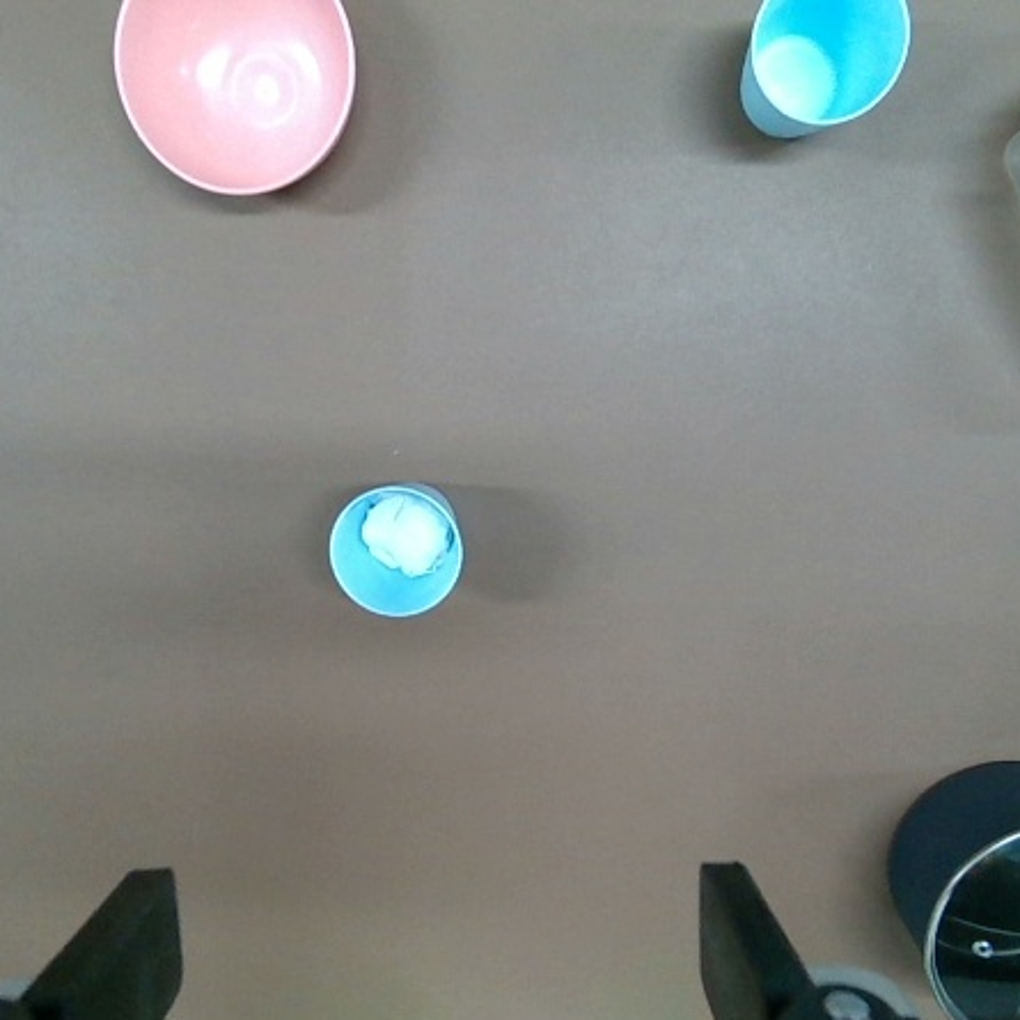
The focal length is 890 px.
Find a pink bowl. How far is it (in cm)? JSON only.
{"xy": [232, 85], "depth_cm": 52.4}
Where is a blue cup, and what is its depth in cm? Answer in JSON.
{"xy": [395, 548], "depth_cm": 57.4}
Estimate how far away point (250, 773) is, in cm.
64.0
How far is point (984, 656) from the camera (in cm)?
58.0
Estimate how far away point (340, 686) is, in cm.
61.9
